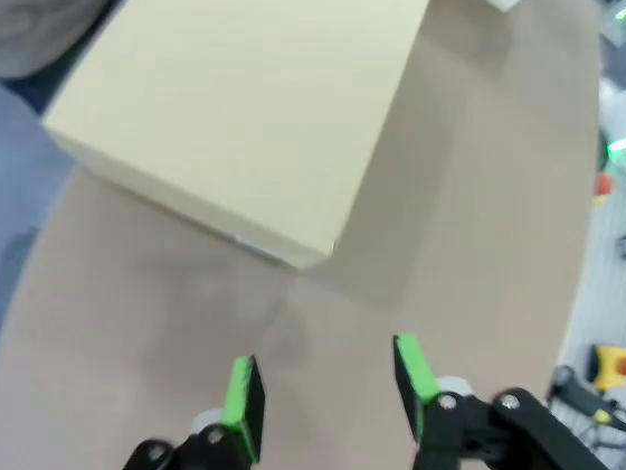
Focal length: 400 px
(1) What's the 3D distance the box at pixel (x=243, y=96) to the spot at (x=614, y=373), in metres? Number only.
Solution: 0.723
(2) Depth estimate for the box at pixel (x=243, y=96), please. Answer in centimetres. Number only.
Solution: 25.9
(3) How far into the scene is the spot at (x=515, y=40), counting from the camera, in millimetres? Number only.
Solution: 502
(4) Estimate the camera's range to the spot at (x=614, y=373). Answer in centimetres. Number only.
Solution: 54.1
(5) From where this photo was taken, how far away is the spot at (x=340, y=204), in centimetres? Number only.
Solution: 26.5
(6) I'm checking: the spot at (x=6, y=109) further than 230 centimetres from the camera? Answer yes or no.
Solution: no
